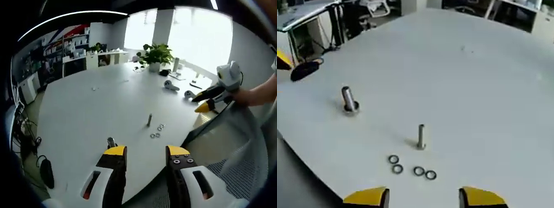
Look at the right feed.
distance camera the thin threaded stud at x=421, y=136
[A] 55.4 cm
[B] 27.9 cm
[B] 27.9 cm
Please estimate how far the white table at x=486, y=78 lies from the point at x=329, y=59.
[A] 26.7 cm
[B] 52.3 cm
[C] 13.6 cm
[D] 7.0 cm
[B] 52.3 cm
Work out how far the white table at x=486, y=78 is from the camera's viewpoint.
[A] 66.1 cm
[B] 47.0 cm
[B] 47.0 cm
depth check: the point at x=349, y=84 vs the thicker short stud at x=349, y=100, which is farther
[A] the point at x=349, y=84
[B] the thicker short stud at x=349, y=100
[A] the point at x=349, y=84
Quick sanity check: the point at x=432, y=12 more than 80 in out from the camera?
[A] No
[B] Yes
[A] No
